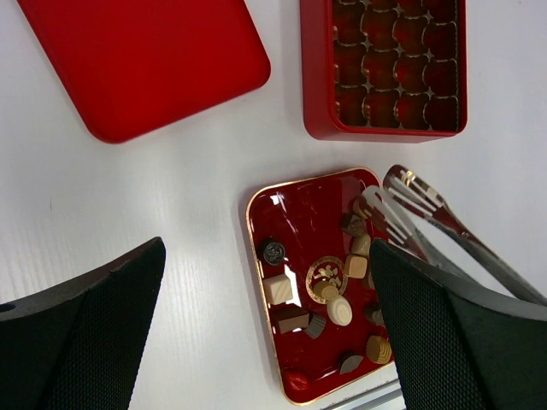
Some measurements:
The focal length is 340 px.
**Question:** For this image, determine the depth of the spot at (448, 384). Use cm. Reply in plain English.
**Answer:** The spot at (448, 384) sits about 9 centimetres away.

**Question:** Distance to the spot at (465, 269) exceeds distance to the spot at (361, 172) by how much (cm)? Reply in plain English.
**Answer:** I'd say 9 centimetres.

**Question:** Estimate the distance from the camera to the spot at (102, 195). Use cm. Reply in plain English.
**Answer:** Estimated at 30 centimetres.

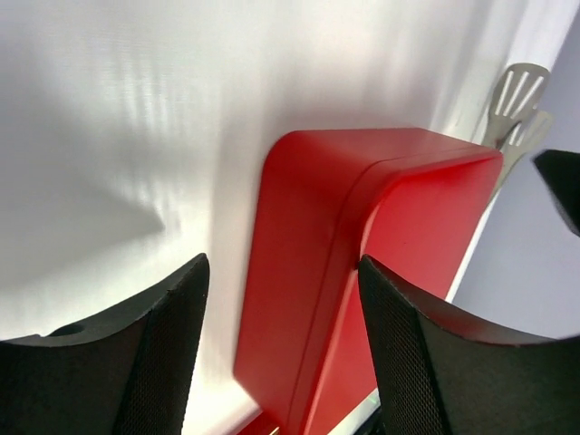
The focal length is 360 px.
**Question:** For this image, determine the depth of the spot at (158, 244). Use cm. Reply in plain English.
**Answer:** The spot at (158, 244) sits about 16 centimetres away.

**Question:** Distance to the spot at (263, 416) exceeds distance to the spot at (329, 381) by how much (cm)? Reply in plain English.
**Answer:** I'd say 11 centimetres.

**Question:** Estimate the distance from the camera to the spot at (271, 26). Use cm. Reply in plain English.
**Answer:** Estimated at 15 centimetres.

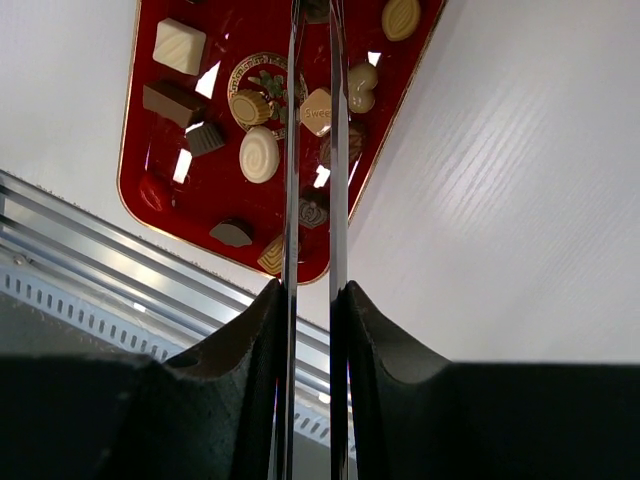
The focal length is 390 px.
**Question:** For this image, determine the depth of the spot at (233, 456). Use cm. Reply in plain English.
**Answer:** The spot at (233, 456) sits about 6 centimetres away.

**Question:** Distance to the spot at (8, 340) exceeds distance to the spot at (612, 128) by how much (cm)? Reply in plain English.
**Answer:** I'd say 18 centimetres.

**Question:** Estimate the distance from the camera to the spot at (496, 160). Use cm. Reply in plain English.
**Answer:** Estimated at 25 centimetres.

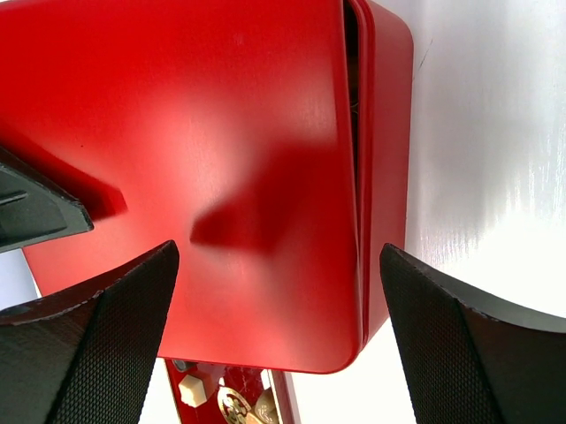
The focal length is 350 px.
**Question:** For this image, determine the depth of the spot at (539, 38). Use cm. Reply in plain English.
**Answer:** The spot at (539, 38) sits about 15 centimetres away.

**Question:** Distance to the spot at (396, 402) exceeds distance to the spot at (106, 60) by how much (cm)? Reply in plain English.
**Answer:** I'd say 10 centimetres.

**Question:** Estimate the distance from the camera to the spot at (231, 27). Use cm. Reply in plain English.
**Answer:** Estimated at 12 centimetres.

